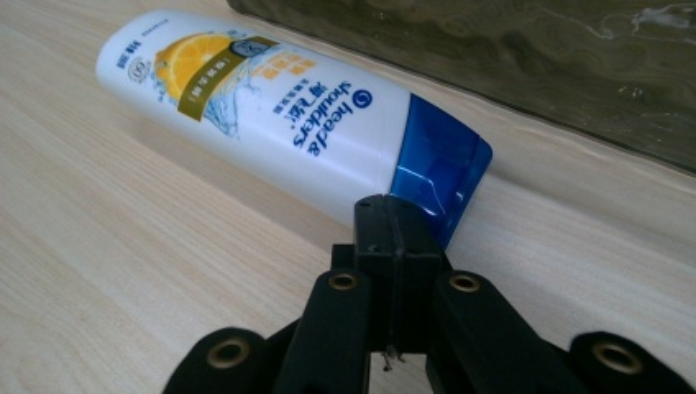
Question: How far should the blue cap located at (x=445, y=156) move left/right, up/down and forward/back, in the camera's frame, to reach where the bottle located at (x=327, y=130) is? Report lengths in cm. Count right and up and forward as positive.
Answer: [-3.8, 0.9, 0.6]

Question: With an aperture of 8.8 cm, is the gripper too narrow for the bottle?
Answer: no

